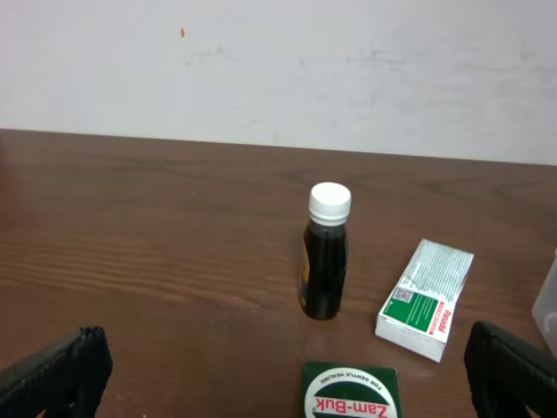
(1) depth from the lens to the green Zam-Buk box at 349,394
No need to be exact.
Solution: 0.23 meters
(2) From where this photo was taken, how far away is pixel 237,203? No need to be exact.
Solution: 0.47 meters
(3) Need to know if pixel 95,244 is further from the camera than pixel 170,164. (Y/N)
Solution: N
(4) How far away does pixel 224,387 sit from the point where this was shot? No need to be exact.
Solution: 0.26 meters
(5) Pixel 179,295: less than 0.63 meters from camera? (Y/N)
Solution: Y
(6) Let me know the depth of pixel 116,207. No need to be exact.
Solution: 0.45 meters
